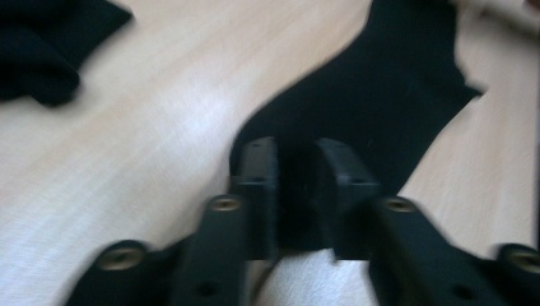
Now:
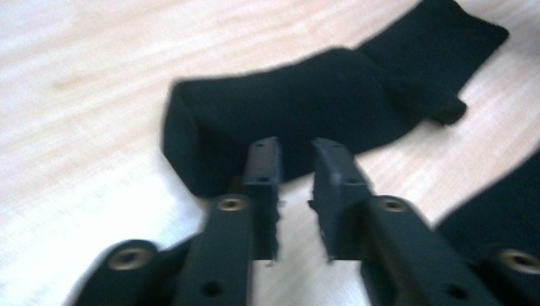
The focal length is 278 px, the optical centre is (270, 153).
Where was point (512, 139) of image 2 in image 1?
[333, 35]
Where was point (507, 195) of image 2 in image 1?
[327, 76]
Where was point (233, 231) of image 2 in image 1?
on the gripper
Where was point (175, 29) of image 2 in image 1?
out of view
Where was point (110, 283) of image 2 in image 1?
on the gripper
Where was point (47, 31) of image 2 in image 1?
out of view
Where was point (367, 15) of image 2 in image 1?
out of view
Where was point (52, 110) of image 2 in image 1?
out of view
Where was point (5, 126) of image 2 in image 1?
out of view
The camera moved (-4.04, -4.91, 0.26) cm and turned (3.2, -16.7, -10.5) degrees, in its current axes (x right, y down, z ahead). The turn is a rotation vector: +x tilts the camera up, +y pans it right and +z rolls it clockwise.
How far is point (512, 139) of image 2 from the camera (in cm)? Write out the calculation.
Match in image 1: (333, 35)
Lens distortion: small
Corrected for the turn = (333, 35) rotated by (-3.2, 16.7, 10.5) degrees = (447, 62)
Shift in y = 62 - 139 = -77 px
Pixels from centre = 62 - 153 = -91 px
Depth = (focal length * move down - pixels from centre * move ahead) / shift = (278 * (-4.91) - (-91) * 0.26) / (-77) = (-1364.98 - (-23.66)) / (-77) = -1341.32 / (-77) = 17.4 cm
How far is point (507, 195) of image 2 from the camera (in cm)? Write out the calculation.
Match in image 1: (327, 76)
Lens distortion: small
Corrected for the turn = (327, 76) rotated by (-3.2, 16.7, 10.5) degrees = (431, 105)
Shift in y = 105 - 195 = -90 px
Pixels from centre = 105 - 153 = -48 px
Depth = (focal length * move down - pixels from centre * move ahead) / shift = (278 * (-4.91) - (-48) * 0.26) / (-90) = (-1364.98 - (-12.48)) / (-90) = -1352.5 / (-90) = 15.0 cm
